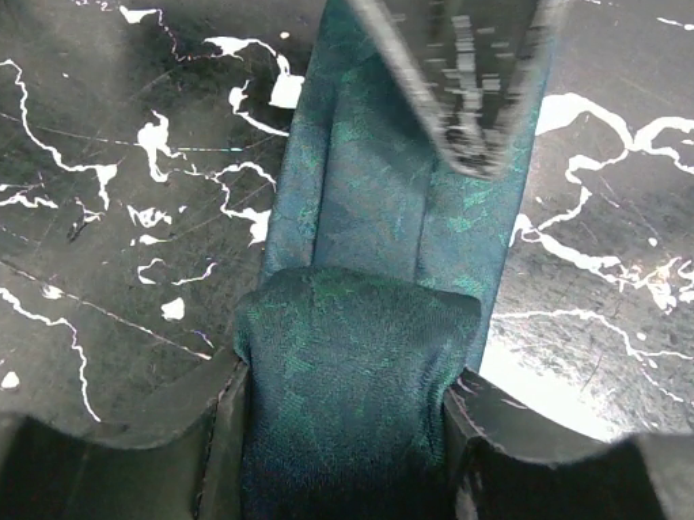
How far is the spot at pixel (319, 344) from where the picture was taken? ~10.3 cm
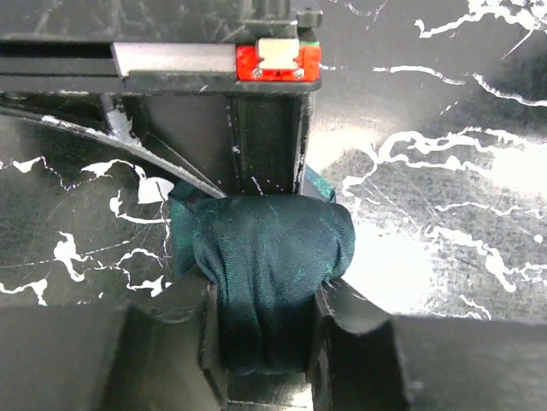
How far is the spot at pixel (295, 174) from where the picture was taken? ~12.4 cm
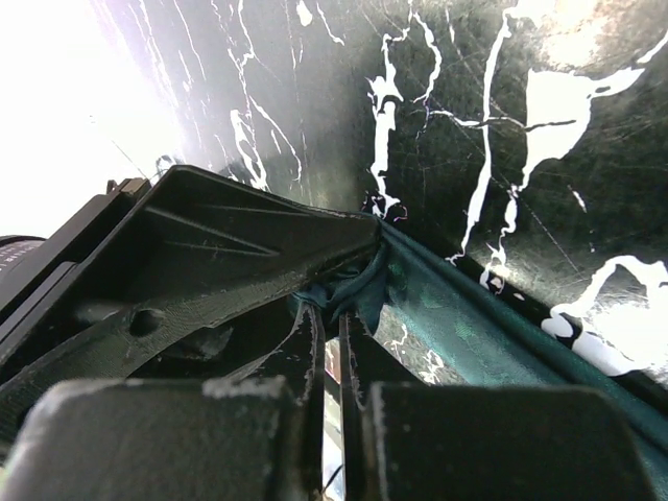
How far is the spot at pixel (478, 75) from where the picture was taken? ~8.8 cm
